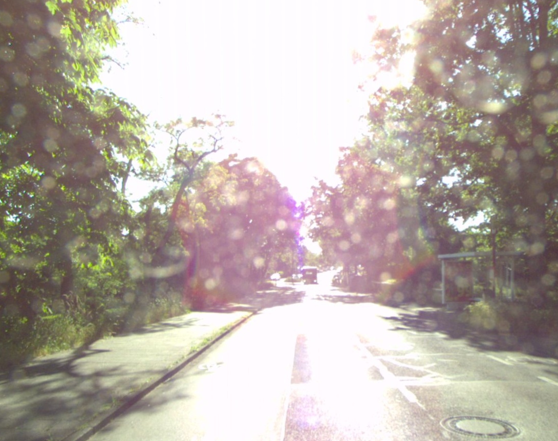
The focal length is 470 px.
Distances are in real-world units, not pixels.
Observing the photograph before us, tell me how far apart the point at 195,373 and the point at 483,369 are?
5.19 metres

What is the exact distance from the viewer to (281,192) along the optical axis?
44907mm

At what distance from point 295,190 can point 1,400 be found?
4727 cm

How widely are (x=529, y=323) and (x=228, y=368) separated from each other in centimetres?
809

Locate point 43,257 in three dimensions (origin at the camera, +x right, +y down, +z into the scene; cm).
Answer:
(-561, 95, 1148)

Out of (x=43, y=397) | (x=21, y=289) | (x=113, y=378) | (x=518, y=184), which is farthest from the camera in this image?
(x=518, y=184)

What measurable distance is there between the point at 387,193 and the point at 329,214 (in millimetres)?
24556

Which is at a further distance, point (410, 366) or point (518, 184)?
point (518, 184)

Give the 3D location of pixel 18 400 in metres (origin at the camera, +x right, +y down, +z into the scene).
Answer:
(-3.52, 2.45, 6.25)

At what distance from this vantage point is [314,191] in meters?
49.0

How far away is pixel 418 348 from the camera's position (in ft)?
33.2

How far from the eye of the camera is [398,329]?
45.5ft

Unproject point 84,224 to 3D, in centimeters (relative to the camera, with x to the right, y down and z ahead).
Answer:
(-466, 16, 1161)

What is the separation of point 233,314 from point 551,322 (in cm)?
1237

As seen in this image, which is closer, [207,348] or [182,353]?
[182,353]

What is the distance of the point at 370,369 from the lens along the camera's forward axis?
7992 millimetres

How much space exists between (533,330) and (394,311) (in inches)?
392

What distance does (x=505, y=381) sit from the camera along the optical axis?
686 centimetres

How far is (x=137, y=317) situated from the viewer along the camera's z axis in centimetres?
1550

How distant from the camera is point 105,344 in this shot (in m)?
11.2

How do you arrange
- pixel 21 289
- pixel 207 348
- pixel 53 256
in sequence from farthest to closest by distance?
pixel 53 256, pixel 207 348, pixel 21 289

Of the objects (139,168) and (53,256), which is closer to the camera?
(139,168)

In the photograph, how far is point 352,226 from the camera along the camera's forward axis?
45911 millimetres
